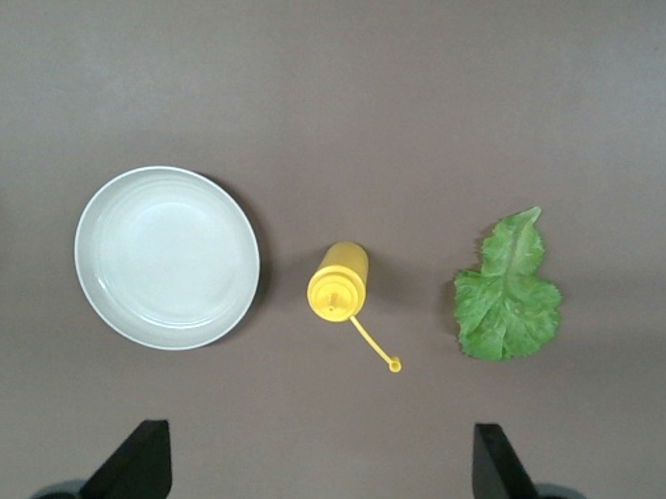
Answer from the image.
Q: i need the depth for pixel (20, 407)
(in cm)
A: 63.0
Q: distance from pixel (403, 122) to pixel (20, 407)? (in cm)
A: 55.5
Q: What's the camera depth reading for pixel (320, 478)? (in cm)
A: 61.1
